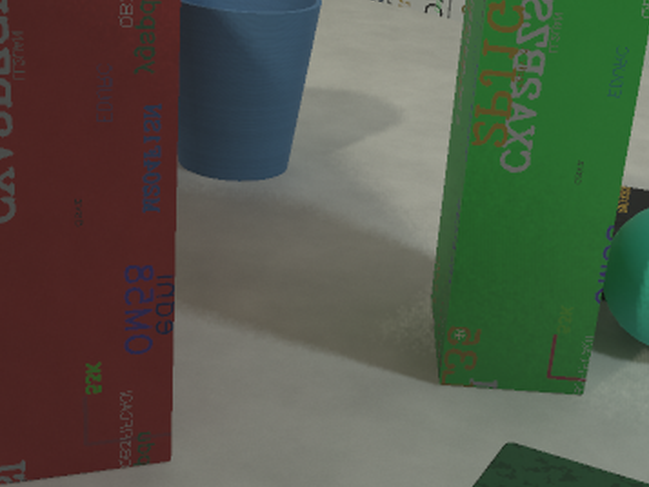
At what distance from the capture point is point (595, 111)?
471 mm

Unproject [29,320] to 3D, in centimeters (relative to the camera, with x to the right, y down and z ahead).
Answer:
(-9.2, 2.5, 41.6)

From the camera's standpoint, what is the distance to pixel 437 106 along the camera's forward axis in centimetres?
89.2

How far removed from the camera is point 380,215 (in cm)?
69.1

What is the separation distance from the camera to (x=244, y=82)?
69.2 centimetres

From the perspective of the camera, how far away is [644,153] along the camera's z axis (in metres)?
0.834

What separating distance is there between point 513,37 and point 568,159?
0.052 m

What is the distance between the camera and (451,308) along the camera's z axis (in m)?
0.505

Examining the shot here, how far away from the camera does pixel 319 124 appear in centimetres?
83.0

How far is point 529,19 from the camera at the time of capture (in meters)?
0.459

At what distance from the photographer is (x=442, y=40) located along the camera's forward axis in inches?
42.17

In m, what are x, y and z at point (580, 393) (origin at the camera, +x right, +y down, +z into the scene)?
(0.106, 0.062, 0.518)

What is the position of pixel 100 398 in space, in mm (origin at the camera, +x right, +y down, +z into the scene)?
(-74, 52, 435)

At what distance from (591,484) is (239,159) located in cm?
36.7
